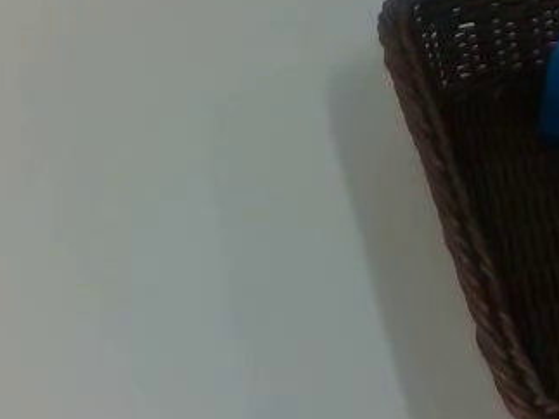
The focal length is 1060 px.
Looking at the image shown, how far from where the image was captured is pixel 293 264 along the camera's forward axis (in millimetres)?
527

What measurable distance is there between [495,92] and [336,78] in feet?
0.308

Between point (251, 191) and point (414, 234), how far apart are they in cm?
9.0

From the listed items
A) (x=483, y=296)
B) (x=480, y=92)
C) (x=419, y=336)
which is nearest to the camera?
(x=483, y=296)

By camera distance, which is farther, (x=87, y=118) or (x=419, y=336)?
(x=87, y=118)

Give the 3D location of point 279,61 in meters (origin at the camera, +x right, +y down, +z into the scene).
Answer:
(0.000, -0.088, 0.640)

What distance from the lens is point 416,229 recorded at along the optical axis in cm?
54.0

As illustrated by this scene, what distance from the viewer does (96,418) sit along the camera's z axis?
18.44 inches

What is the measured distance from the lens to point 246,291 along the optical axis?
51.6cm

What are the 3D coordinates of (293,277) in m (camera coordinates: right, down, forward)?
(0.007, 0.034, 0.521)

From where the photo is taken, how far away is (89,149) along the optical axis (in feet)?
1.945

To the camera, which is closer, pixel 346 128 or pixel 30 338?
pixel 30 338

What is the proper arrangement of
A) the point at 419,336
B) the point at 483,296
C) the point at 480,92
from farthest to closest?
the point at 480,92 > the point at 419,336 > the point at 483,296

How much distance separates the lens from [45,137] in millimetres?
601

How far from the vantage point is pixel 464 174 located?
21.75 inches

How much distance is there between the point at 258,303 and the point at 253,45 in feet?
0.665

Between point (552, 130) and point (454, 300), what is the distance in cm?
11.5

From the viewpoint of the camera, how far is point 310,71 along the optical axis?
0.633 metres

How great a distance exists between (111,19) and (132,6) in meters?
0.018

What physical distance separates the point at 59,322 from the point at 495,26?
0.914 ft

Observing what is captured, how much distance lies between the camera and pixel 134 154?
23.14 inches

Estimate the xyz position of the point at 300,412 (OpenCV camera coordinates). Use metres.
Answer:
(0.009, 0.090, 0.466)

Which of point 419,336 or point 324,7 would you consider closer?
point 419,336
